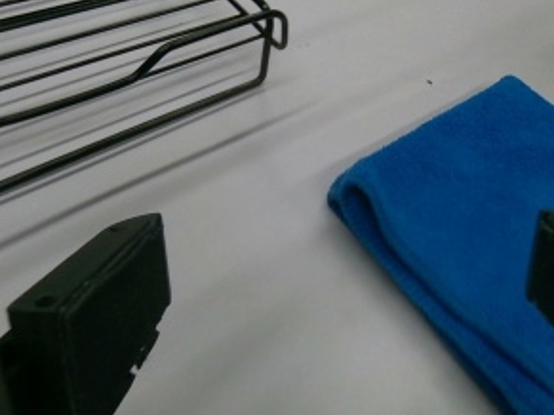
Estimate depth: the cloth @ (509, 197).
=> 19.2 centimeters.
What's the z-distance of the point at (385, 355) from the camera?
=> 15.6 centimeters.
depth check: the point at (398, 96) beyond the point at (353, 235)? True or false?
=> True.
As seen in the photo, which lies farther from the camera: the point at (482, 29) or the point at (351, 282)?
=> The point at (482, 29).
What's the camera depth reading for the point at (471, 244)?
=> 17.5 centimeters.
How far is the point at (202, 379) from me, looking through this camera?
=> 14.6 centimeters.
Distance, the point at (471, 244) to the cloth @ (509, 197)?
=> 3.9 centimeters.
